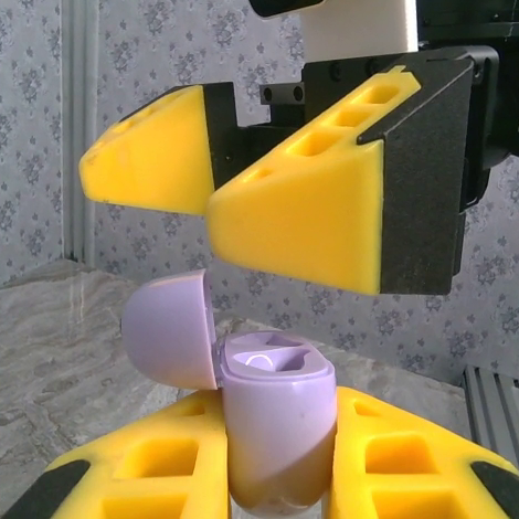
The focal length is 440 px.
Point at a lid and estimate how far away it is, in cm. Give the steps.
Location: (169, 337)
Endpoints: (161, 278), (175, 385)
Size in pixels = sqrt((175 - 161)**2 + (385 - 278)**2) = 108 px
True size ~ 1.9 cm
Depth = focal length * true size / size in pixels = 440 * 1.9 / 108 = 7.7 cm
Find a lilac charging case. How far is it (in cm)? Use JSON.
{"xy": [277, 383], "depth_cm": 6.8}
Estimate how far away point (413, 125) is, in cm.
9.1
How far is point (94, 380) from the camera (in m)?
0.519
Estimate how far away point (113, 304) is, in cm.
67.6
